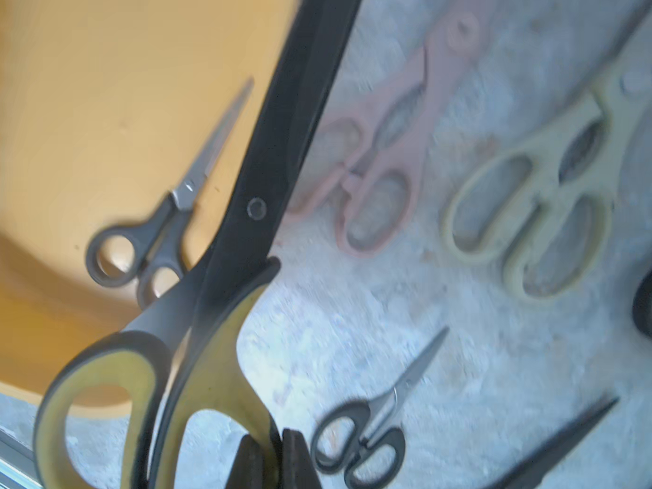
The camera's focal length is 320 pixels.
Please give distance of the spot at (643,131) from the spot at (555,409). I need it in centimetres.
15.7 cm.
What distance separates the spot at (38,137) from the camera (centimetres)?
16.1 cm.
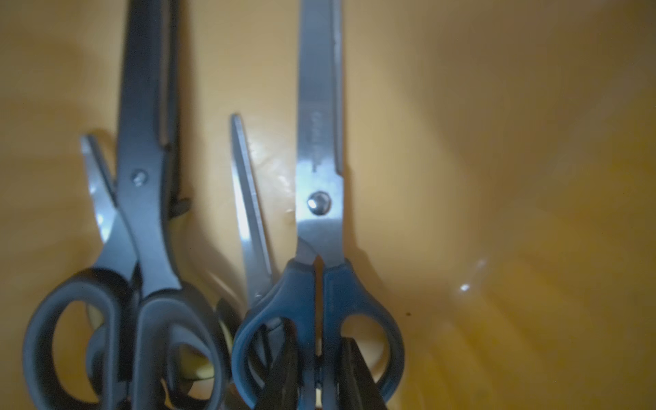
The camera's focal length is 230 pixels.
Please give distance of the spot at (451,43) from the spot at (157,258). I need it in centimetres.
12.7 cm.
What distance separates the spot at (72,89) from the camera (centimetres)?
8.6 cm.
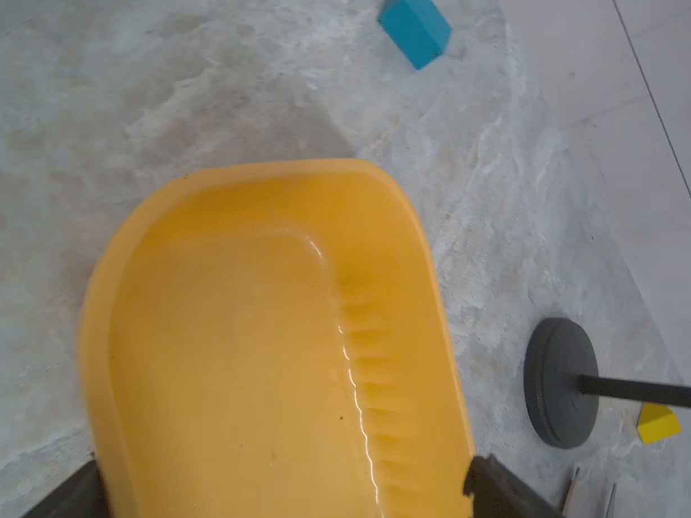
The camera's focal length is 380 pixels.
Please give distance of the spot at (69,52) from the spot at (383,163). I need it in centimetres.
18.8 cm.
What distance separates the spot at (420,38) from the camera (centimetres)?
27.8 cm.
